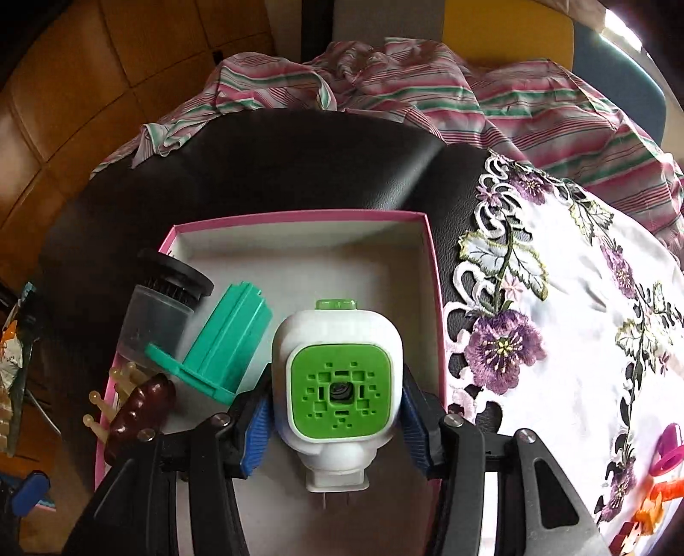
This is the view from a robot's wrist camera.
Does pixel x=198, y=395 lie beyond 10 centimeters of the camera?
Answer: yes
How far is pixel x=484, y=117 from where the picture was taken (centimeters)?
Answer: 31.9 centimeters, roughly.
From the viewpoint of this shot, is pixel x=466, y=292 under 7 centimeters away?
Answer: no
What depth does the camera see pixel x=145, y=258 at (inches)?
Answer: It's 4.9 inches away.
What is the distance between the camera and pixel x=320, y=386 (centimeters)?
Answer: Its depth is about 8.7 centimeters.
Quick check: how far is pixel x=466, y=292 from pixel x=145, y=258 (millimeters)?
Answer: About 197 millimeters apart.
